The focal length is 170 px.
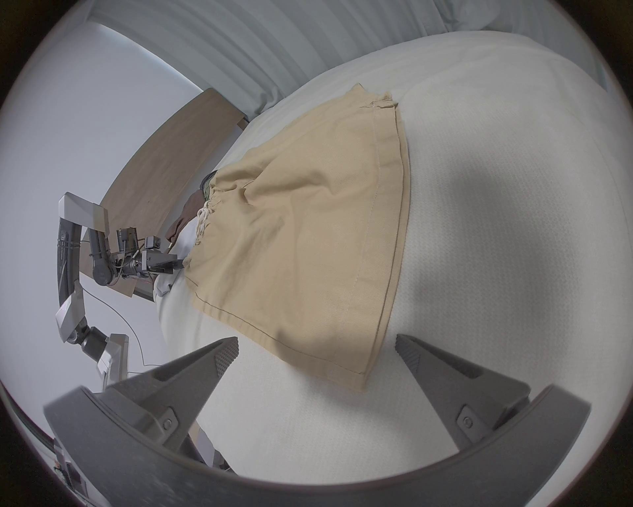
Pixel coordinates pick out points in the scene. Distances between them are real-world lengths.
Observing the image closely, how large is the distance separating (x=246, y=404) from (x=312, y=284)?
0.404ft

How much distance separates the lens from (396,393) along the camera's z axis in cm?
6.6

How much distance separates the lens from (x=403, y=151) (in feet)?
0.395

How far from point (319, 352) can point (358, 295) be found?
0.043 m

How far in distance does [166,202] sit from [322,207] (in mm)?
1094

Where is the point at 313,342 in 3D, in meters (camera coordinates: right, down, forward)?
(-0.001, 0.056, 0.104)

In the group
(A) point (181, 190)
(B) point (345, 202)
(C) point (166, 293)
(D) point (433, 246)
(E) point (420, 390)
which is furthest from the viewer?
(A) point (181, 190)

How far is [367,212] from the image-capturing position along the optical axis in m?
0.118

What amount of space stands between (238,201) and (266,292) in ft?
0.527

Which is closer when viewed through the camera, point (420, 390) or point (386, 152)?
point (420, 390)

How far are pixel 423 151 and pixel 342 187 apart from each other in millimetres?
76

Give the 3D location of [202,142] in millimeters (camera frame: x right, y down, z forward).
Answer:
(-760, -755, 892)

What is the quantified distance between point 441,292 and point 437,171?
0.277 ft

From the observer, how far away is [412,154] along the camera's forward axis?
0.379ft

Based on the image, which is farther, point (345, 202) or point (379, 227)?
point (345, 202)

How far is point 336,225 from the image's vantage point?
5.11 inches

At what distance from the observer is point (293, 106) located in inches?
20.37

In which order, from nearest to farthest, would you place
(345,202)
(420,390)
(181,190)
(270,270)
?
1. (420,390)
2. (345,202)
3. (270,270)
4. (181,190)

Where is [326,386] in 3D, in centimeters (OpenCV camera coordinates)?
(0.7, 7.9, 8.7)

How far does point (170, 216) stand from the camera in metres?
0.792

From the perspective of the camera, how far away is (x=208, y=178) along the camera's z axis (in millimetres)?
540

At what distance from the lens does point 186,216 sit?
47.7cm
